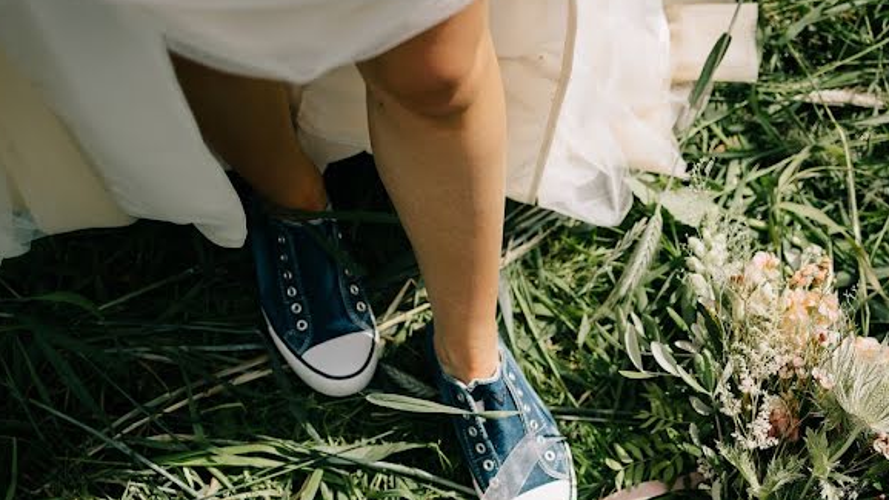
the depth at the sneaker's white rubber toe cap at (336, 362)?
44.8 inches
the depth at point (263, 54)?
29.6 inches
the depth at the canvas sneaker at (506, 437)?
44.2 inches
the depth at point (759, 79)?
50.0 inches
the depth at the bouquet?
42.7 inches
